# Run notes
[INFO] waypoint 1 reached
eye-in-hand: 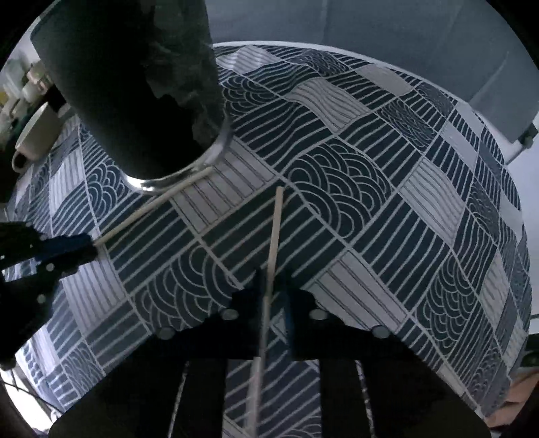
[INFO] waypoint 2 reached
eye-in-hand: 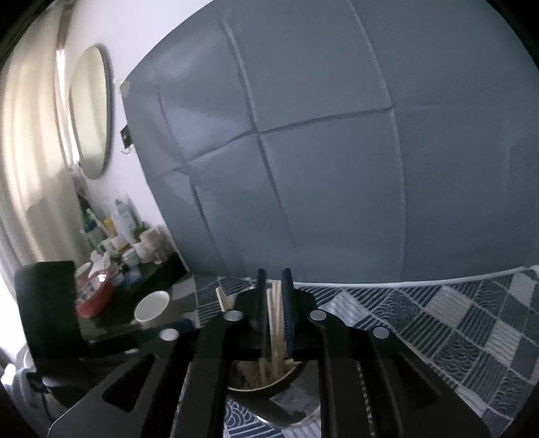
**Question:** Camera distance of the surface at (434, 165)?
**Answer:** approximately 21.4 cm

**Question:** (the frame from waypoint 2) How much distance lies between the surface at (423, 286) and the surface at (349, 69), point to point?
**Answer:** approximately 39.3 cm

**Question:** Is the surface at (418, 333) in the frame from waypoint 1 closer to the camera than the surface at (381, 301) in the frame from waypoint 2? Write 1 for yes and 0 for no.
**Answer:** 1

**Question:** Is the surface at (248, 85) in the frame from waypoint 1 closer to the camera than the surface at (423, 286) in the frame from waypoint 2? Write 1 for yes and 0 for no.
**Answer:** 1

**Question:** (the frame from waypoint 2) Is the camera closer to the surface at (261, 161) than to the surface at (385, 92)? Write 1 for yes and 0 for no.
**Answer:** 0

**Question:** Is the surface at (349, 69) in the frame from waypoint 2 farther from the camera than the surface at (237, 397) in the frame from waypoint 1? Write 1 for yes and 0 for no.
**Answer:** 1

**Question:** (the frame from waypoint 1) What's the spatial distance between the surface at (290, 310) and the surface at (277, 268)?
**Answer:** approximately 5.1 cm

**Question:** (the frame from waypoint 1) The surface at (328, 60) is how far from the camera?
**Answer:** approximately 22.8 cm

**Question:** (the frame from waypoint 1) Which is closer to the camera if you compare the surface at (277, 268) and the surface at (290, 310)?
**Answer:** the surface at (290, 310)

